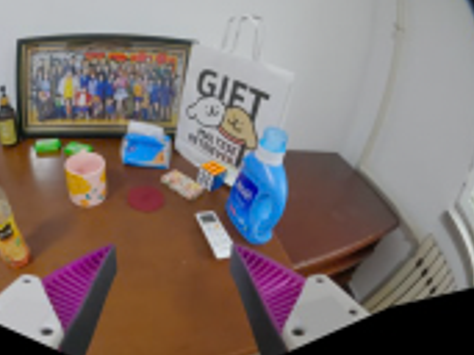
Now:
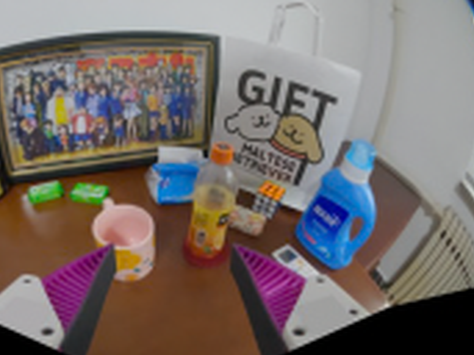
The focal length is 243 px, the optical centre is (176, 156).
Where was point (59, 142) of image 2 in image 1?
[64, 111]
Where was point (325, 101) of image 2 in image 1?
[260, 97]
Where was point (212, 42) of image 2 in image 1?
[188, 46]
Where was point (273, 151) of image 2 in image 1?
[220, 136]
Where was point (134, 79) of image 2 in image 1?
[125, 70]
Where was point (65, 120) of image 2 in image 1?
[70, 95]
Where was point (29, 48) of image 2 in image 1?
[50, 40]
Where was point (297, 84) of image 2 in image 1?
[239, 82]
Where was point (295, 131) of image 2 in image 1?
[236, 121]
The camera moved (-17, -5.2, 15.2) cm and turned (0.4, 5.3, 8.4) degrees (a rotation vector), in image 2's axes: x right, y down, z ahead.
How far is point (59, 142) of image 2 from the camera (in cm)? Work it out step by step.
In image 1: (64, 111)
Lens distortion: too large to triangulate
Estimated depth: about 56.4 cm
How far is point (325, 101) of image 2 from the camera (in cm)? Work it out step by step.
In image 1: (260, 97)
Lens distortion: too large to triangulate
Estimated depth: about 40.5 cm
